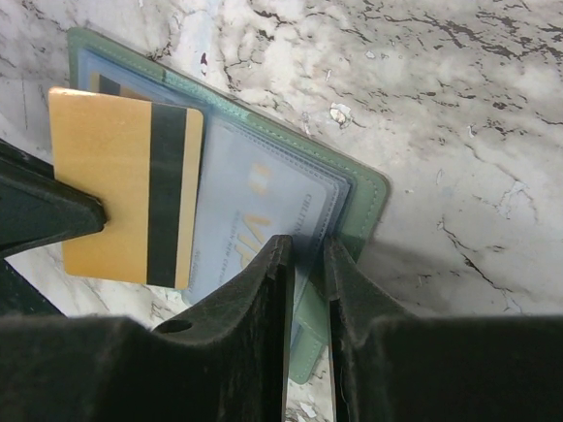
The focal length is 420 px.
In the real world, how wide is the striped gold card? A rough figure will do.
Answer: 51 mm.
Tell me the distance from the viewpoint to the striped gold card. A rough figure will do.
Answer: 161 mm.
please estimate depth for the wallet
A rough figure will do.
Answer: 155 mm.
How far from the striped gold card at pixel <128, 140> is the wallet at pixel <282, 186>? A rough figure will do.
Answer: 63 mm.
